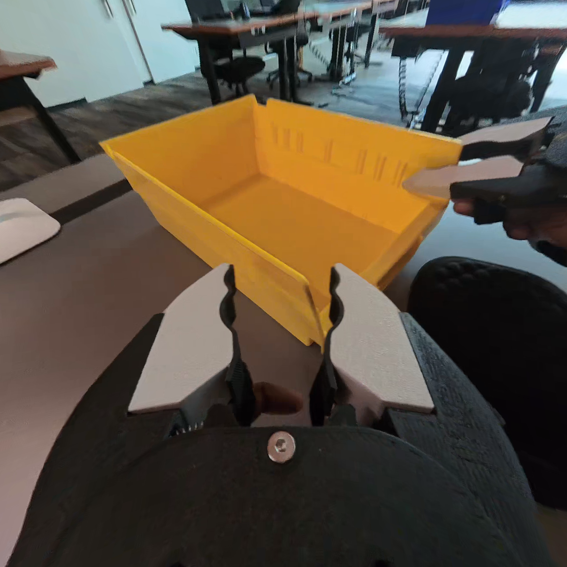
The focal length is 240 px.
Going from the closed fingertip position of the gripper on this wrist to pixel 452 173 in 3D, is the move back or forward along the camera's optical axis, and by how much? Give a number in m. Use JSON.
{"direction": "forward", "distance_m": 0.057}

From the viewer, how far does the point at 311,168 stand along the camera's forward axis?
323mm

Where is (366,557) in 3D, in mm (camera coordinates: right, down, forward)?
(13, 42, 37)

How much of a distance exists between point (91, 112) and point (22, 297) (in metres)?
4.254

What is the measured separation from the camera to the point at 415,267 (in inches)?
10.06

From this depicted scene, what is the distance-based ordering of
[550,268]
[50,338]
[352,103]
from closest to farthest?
1. [50,338]
2. [550,268]
3. [352,103]

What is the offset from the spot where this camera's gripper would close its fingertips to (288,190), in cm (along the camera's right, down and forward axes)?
(0.8, -13.1, 21.7)

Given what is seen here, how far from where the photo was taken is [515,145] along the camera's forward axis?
18.9cm

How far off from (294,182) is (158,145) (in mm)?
182

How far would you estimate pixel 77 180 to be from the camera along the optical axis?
41.9 cm

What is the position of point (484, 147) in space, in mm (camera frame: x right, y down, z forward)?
(175, -118, 206)

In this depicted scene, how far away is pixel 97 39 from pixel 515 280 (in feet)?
17.162

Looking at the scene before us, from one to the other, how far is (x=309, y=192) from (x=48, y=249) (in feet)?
1.153

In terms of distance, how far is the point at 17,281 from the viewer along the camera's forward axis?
10.58 inches

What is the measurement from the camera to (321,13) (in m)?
2.180

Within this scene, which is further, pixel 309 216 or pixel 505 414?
pixel 309 216

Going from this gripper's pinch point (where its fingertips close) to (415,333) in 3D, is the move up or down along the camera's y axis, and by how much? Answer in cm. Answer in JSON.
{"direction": "down", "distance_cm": 2.7}

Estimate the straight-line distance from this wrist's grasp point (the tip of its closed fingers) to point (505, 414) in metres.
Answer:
0.167

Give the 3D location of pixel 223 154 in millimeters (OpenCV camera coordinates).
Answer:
(-85, -183, 338)

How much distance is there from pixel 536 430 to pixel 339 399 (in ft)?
0.528

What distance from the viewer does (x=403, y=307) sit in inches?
8.83

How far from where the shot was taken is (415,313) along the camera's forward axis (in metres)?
0.202

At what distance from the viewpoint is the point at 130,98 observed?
3.449m

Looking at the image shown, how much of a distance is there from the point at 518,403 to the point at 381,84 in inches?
170.06

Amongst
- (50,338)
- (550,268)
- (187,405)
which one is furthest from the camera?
(550,268)

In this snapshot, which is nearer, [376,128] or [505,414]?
[505,414]
